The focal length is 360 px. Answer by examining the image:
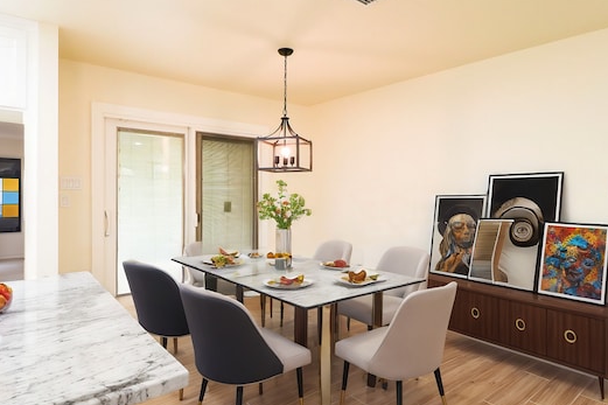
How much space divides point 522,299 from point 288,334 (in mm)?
1960

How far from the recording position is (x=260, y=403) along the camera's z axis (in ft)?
7.54

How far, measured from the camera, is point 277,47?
3.16 m

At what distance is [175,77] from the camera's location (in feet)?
13.1

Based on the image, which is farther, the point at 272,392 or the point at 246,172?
the point at 246,172

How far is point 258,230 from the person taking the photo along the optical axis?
4.87 metres

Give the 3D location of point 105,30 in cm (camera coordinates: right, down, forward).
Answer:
(-158, -136, 286)

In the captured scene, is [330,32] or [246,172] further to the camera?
[246,172]

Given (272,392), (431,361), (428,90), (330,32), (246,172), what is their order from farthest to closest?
(246,172) → (428,90) → (330,32) → (272,392) → (431,361)

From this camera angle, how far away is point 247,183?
484 cm

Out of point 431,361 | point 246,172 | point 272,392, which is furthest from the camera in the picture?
point 246,172

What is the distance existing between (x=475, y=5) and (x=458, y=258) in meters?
2.11

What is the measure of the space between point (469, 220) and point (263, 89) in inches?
108

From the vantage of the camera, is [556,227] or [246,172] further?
[246,172]

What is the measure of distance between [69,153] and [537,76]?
4.32 metres

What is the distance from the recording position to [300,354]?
2009 millimetres

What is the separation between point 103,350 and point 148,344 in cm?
12

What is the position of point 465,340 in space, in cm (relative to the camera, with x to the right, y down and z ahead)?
(149, 128, 341)

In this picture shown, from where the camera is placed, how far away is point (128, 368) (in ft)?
3.10

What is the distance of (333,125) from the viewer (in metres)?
5.04

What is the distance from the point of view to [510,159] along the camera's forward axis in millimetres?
3298

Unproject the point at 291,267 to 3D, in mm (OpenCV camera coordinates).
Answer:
(-104, 517, 2872)

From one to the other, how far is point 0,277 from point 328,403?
8.67 feet
